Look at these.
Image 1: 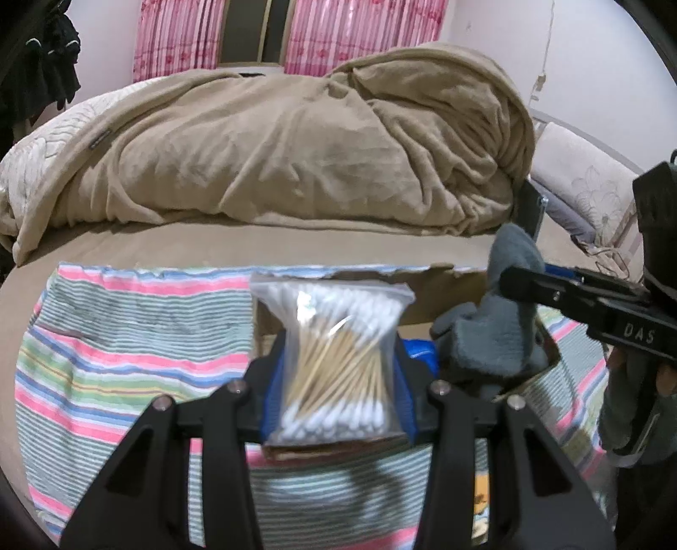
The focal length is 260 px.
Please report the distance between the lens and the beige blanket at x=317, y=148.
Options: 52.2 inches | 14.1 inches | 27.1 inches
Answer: 14.1 inches
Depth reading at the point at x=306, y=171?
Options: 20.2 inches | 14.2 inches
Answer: 14.2 inches
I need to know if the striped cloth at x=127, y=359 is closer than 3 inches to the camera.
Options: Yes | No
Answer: No
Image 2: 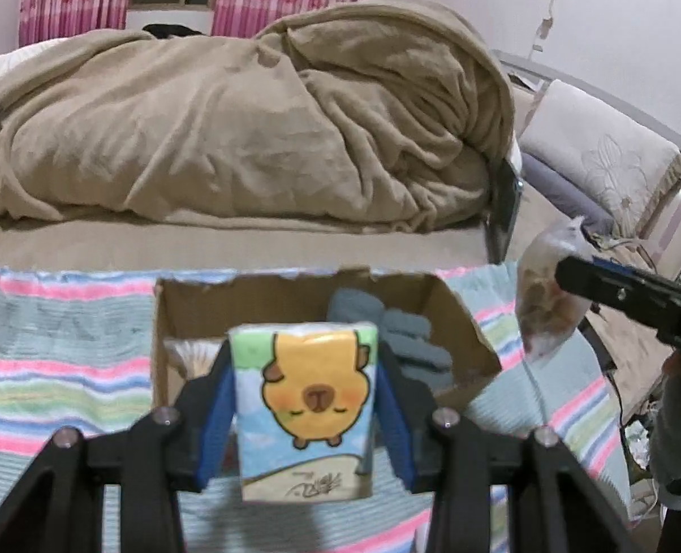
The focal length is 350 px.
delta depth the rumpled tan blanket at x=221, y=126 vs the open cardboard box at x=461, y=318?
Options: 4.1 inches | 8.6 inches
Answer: 4.1 inches
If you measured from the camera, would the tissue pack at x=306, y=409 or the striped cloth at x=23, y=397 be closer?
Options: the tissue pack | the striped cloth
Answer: the tissue pack
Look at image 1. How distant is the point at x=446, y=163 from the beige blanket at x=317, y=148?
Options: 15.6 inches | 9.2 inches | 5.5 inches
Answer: 9.2 inches
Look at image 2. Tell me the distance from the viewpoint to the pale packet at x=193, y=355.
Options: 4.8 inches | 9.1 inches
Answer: 9.1 inches
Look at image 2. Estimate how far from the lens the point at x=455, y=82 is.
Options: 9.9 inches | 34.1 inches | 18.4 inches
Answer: 18.4 inches
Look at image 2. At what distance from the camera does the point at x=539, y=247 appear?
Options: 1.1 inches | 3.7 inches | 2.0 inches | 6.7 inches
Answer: 6.7 inches
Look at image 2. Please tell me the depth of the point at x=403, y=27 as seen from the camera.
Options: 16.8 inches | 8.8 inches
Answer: 16.8 inches
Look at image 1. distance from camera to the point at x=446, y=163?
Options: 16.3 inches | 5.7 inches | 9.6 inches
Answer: 16.3 inches
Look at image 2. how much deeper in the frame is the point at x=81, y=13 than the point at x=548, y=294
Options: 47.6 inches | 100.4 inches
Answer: 47.6 inches
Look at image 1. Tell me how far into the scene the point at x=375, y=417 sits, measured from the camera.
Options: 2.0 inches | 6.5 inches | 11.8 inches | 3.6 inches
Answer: 3.6 inches
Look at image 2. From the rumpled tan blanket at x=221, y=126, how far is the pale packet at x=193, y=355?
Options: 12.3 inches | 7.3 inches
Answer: 12.3 inches
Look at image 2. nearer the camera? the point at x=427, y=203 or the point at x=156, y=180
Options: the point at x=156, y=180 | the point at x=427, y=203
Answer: the point at x=156, y=180
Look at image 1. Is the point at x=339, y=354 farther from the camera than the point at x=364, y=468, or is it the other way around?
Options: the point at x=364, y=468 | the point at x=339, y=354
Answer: the point at x=364, y=468
